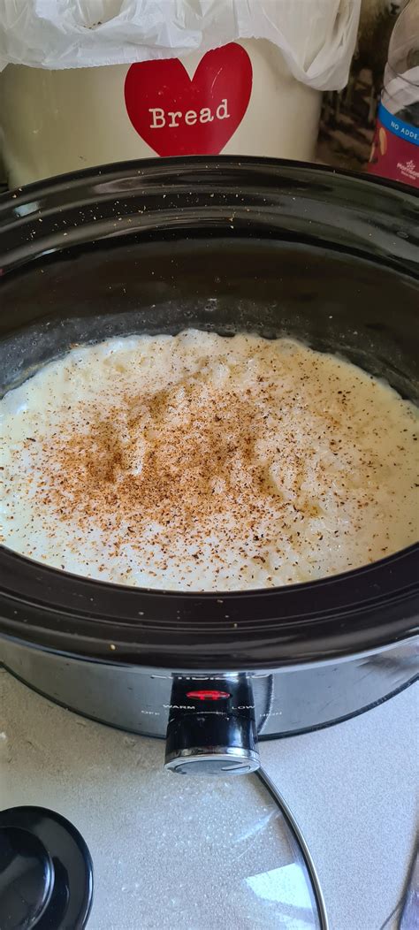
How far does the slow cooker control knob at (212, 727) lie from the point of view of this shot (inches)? roughly 22.8 inches
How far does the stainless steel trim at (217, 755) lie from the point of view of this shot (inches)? roughly 22.6 inches
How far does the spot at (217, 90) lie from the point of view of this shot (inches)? roughly 33.6 inches
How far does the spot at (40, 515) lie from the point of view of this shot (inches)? roughly 29.7 inches
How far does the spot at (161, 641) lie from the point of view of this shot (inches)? roughly 20.4 inches
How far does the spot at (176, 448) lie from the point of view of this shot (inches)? roughly 31.6 inches
